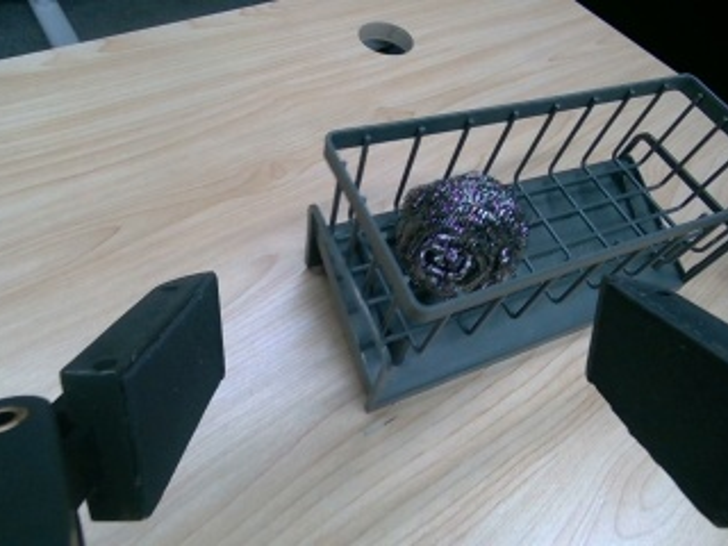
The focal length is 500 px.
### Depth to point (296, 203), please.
Point (296, 203) sits about 31.7 centimetres away.

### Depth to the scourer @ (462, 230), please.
The scourer @ (462, 230) sits about 20.3 centimetres away.

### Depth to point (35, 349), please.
Point (35, 349) sits about 23.8 centimetres away.

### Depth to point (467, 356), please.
Point (467, 356) sits about 26.1 centimetres away.

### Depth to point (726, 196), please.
Point (726, 196) sits about 39.8 centimetres away.

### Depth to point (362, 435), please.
Point (362, 435) sits about 24.5 centimetres away.

